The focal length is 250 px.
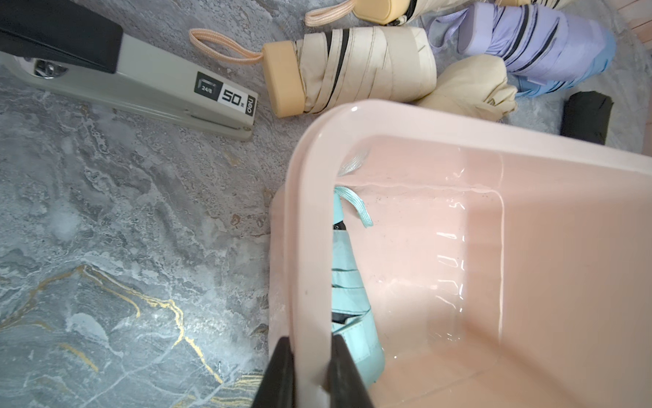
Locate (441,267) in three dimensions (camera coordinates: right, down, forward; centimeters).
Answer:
(13.0, 6.7, 28.8)

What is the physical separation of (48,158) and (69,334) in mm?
111

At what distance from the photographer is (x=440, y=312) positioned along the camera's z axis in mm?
289

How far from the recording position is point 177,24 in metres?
0.179

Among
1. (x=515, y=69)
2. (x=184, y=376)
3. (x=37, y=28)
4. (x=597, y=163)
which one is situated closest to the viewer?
(x=37, y=28)

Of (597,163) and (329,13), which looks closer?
(597,163)

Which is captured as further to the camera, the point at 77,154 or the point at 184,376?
the point at 184,376

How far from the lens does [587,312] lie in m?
0.226

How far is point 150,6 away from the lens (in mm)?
172

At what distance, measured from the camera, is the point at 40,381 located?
148 mm

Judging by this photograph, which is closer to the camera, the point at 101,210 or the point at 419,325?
the point at 101,210

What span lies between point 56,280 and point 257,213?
138 mm

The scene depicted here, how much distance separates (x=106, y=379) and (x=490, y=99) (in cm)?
38.1

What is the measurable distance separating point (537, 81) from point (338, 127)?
14.92 inches

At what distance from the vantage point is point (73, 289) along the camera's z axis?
15.5 cm

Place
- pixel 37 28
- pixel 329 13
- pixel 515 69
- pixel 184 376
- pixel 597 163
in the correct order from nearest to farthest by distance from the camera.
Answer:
pixel 37 28, pixel 597 163, pixel 184 376, pixel 329 13, pixel 515 69

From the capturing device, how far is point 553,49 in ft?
0.955

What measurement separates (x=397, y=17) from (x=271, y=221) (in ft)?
0.674

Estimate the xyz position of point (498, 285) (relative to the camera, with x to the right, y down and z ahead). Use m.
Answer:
(0.189, 0.084, 0.284)

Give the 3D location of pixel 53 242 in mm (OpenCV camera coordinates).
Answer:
(-180, 24, 151)

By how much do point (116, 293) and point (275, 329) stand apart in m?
0.121

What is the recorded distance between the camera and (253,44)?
204 mm

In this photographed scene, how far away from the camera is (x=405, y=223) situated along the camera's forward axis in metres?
0.263
